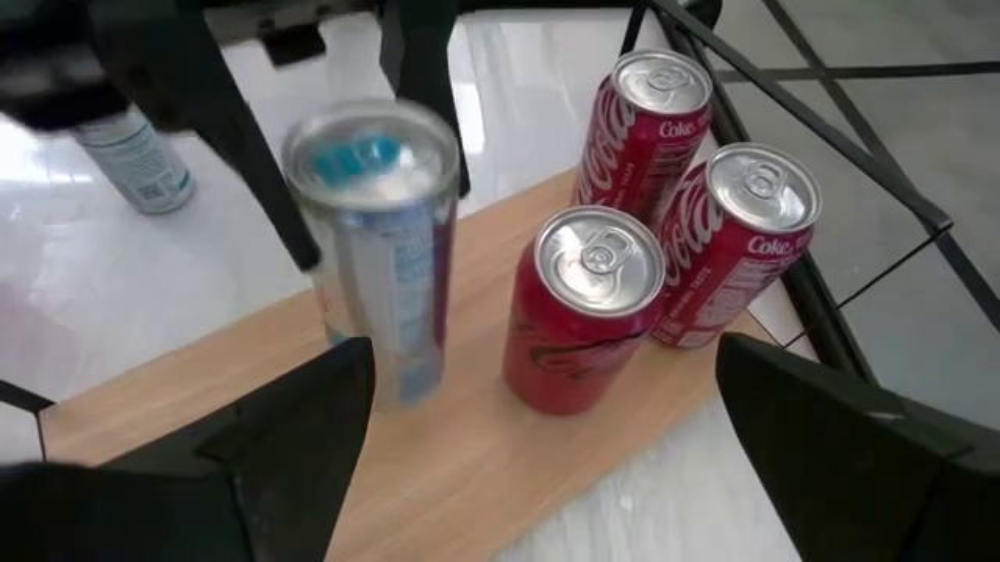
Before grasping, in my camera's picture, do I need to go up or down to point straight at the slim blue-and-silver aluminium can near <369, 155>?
up

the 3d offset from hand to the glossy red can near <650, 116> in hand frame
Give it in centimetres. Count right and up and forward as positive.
(+7.0, +4.5, +17.8)

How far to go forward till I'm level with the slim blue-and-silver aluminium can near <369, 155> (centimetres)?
6.0

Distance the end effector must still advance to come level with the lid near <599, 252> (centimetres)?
10.7

